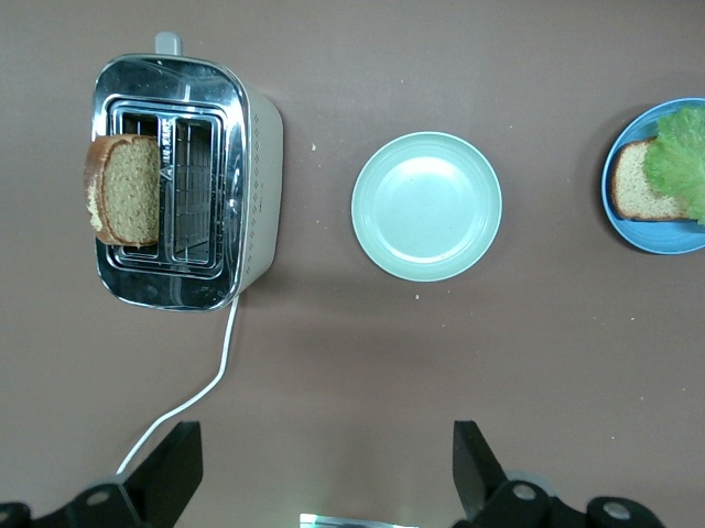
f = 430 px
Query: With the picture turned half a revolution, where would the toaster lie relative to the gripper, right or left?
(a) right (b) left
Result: a
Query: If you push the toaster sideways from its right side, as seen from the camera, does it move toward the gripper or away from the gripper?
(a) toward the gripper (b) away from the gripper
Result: b
